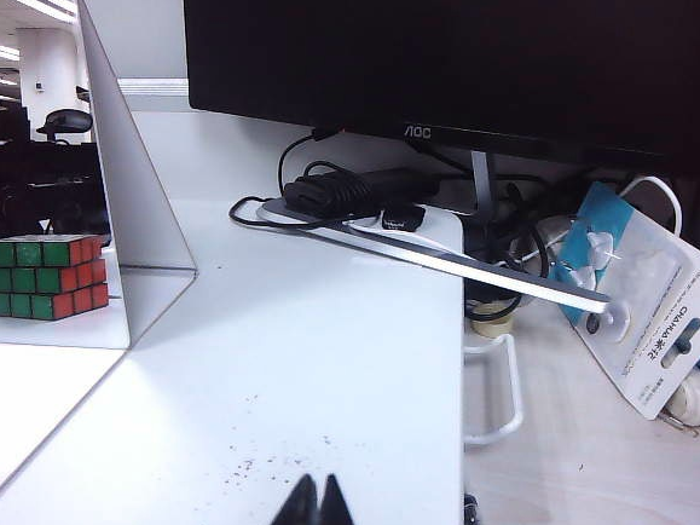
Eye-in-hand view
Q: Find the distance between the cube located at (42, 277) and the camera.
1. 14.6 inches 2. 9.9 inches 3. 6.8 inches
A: 1
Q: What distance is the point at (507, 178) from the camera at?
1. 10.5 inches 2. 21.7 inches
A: 2
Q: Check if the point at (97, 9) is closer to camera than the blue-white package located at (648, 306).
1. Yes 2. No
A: 2
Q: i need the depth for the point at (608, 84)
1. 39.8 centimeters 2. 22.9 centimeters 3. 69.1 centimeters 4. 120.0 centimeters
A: 1
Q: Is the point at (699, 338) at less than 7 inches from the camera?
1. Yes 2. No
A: 2
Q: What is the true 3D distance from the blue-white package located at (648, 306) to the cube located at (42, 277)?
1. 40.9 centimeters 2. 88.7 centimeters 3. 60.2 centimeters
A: 1
